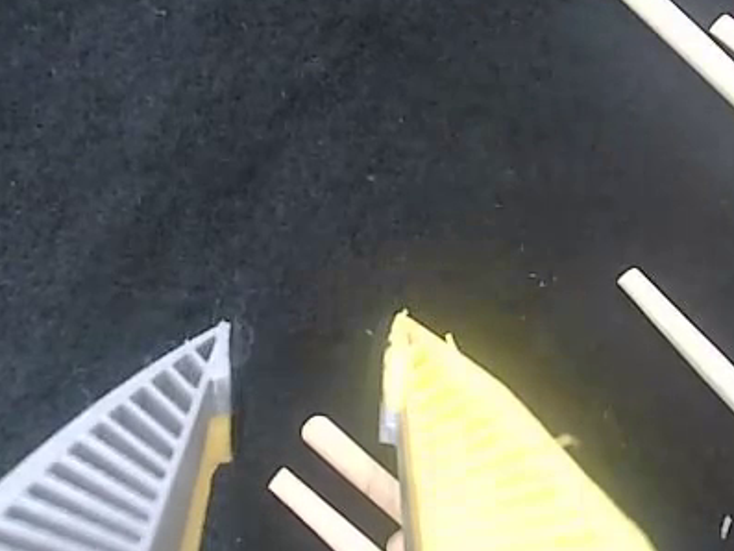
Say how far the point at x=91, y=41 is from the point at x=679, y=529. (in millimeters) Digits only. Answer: 141
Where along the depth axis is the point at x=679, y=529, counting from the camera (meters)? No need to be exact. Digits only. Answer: 0.16
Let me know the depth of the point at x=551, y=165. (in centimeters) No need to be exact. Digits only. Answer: 16
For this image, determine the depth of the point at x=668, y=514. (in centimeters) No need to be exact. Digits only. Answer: 16
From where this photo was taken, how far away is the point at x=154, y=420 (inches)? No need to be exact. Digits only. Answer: 4
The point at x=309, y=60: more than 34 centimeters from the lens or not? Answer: No
